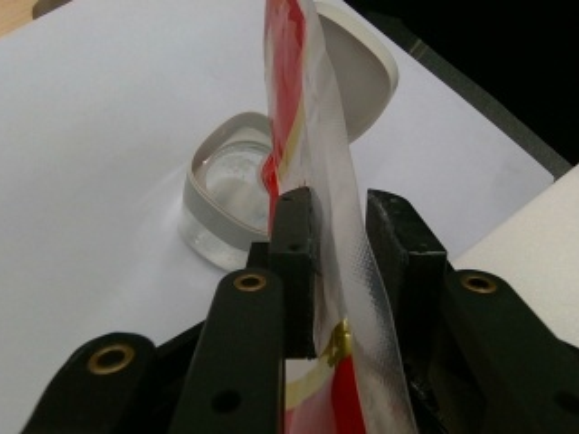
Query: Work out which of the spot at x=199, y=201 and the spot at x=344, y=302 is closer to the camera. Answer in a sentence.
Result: Comparing how far the spot at x=199, y=201 and the spot at x=344, y=302 are from the camera, the nearer is the spot at x=344, y=302.
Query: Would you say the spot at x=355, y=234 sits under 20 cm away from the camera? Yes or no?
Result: Yes.
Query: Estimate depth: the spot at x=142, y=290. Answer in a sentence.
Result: Along the camera's viewing axis, the spot at x=142, y=290 is 29 cm out.
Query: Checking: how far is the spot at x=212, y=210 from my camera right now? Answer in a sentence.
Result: From where the picture was taken, the spot at x=212, y=210 is about 23 cm away.
